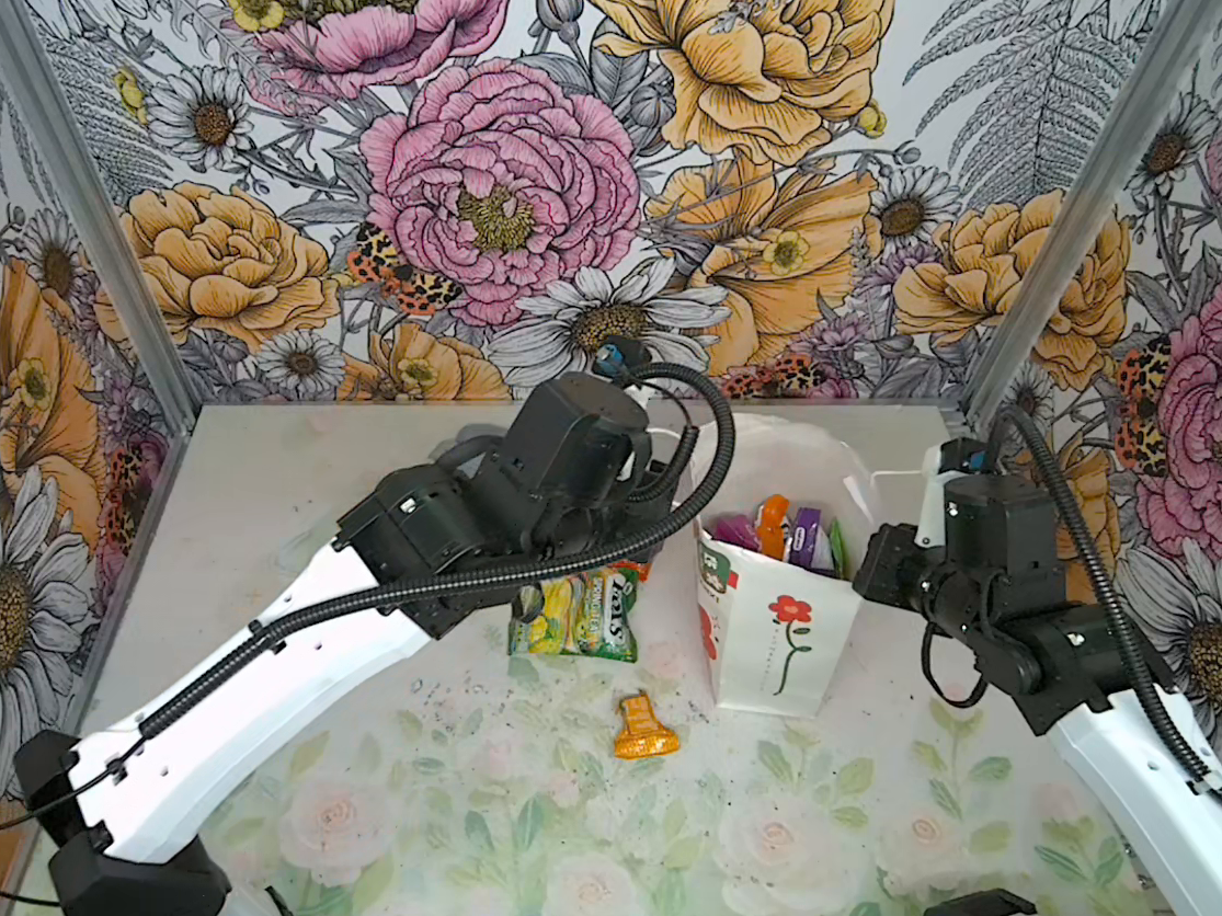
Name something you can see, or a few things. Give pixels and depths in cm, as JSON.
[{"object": "purple Fox's candy bag", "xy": [802, 533], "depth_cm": 85.7}, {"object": "small orange snack packet", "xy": [642, 736], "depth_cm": 90.0}]
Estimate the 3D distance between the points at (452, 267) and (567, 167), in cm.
20.1
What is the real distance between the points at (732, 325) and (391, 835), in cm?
78.1
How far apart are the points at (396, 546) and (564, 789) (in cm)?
54.3
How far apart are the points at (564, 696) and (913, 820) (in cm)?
38.3
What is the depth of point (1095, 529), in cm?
102.6
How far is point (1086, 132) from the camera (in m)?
0.96
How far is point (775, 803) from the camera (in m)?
0.87
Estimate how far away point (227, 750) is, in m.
0.41
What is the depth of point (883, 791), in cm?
87.9
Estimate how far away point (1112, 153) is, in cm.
95.4
